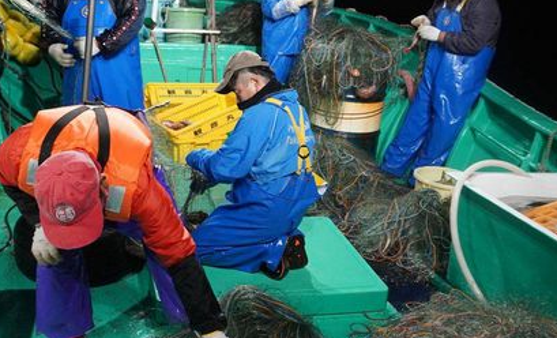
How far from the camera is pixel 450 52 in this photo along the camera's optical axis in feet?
14.3

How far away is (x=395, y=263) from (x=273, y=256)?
1139mm

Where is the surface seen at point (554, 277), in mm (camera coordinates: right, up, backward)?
(1168, -455, -2457)

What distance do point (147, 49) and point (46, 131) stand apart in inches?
143

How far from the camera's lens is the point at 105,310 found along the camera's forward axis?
9.22 ft

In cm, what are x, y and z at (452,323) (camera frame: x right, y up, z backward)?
(79, -70, -261)

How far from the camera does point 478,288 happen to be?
296 centimetres

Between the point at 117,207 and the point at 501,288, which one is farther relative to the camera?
the point at 501,288

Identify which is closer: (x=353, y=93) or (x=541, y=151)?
(x=541, y=151)

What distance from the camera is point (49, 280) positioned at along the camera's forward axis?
2196mm

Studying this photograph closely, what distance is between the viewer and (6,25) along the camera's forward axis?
443 centimetres

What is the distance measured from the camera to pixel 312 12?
17.5ft

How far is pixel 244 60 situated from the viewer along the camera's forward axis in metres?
2.76

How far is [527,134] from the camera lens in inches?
158

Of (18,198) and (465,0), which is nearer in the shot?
(18,198)

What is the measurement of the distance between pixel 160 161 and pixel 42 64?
2035mm

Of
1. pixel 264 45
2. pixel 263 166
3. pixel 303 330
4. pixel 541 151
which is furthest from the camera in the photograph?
pixel 264 45

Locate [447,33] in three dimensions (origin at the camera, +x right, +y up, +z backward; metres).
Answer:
(1.32, 1.07, -4.34)

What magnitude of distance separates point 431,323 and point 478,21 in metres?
2.59

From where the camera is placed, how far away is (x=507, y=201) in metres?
2.90

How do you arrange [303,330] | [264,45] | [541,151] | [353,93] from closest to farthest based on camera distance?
[303,330] < [541,151] < [353,93] < [264,45]

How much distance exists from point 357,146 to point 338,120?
11.5 inches

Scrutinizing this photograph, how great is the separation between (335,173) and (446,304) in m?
1.71
